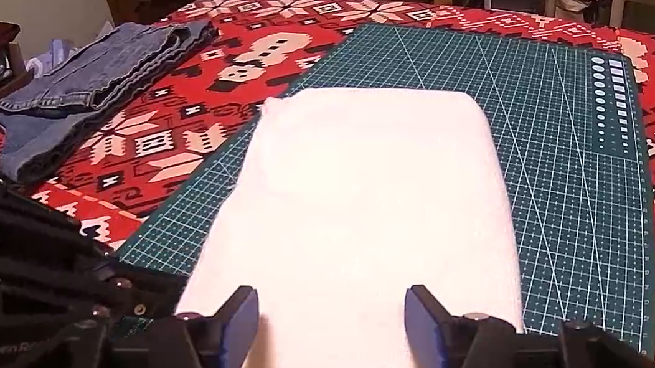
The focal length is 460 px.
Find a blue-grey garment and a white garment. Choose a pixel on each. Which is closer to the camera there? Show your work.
Blue-grey garment: pixel (45, 121), depth ≈ 40.4 cm
White garment: pixel (363, 193), depth ≈ 19.7 cm
Depths: 19.7 < 40.4
Answer: white garment
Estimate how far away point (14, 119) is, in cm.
41.1
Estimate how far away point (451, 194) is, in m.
0.192
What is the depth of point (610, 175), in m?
0.256
